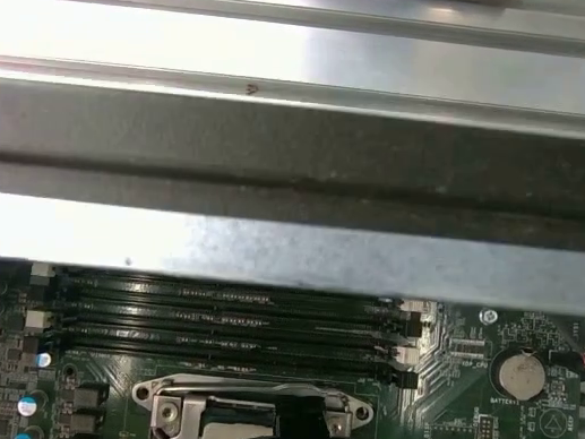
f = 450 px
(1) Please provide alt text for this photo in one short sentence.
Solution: Broad metallic bars extend across the view above a green motherboard with memory slots and a coin battery.
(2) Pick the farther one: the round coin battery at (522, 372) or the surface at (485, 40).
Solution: the surface at (485, 40)
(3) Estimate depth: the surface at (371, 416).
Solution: 7.4 in
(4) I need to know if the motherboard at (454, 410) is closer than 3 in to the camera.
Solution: no
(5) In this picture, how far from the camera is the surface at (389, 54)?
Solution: 9.2 in
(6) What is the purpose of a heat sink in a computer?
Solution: A heat sink draws heat away from a component and disperses it into the surrounding air.
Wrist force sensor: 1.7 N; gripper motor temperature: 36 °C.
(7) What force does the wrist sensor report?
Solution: 1.7 N
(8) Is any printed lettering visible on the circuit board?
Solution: Yes, there is printed lettering on the circuit board.
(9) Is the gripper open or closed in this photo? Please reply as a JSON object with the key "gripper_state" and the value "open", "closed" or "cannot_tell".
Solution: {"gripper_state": "cannot_tell"}
